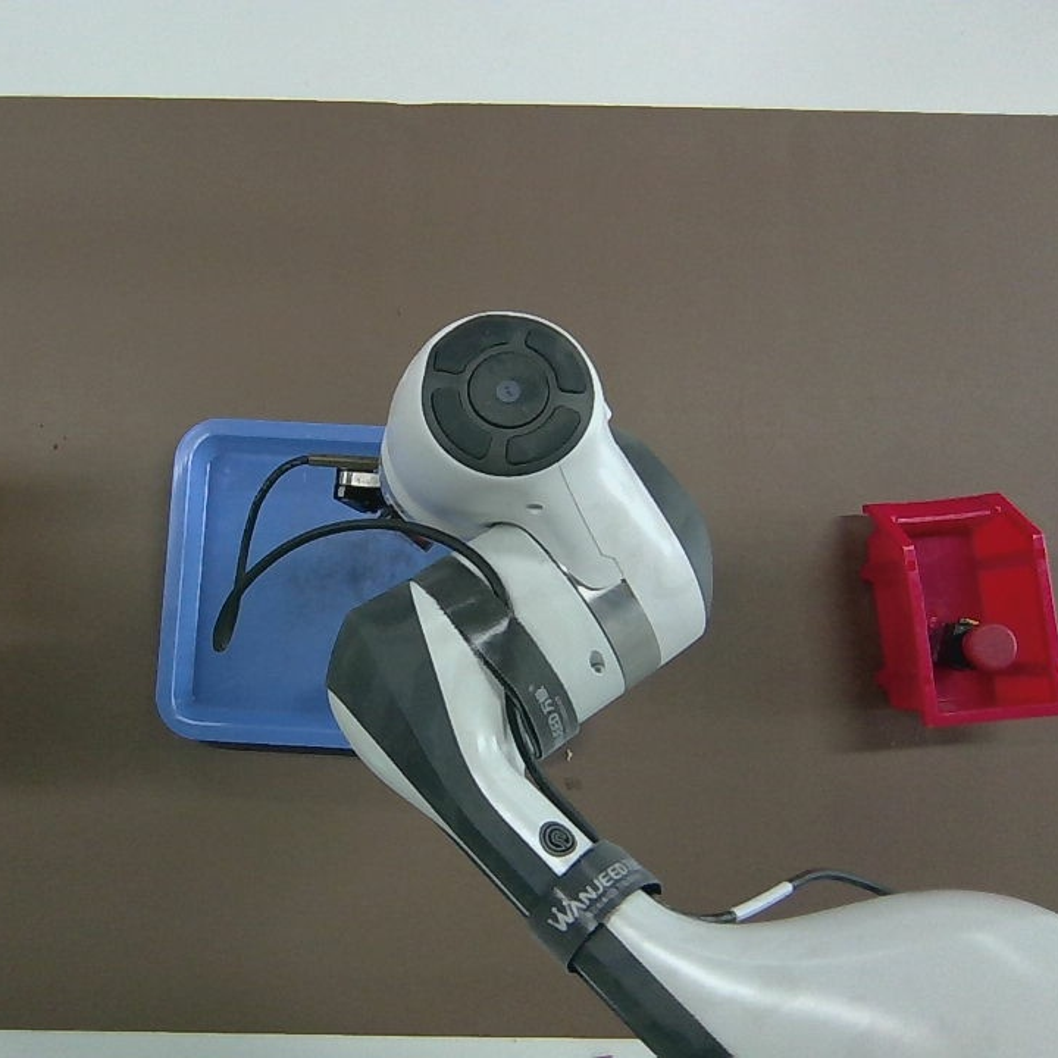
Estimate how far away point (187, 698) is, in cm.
82.8
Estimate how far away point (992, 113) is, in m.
0.901
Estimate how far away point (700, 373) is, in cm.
87.6
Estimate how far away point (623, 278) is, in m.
0.882
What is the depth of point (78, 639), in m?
0.848
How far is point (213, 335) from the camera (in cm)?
87.9
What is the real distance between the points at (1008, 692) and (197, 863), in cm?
67.7
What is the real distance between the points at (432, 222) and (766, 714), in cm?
51.0
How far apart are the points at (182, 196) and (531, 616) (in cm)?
62.4
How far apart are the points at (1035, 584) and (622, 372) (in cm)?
36.1
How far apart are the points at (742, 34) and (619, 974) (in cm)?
85.3
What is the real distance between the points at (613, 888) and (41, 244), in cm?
74.8
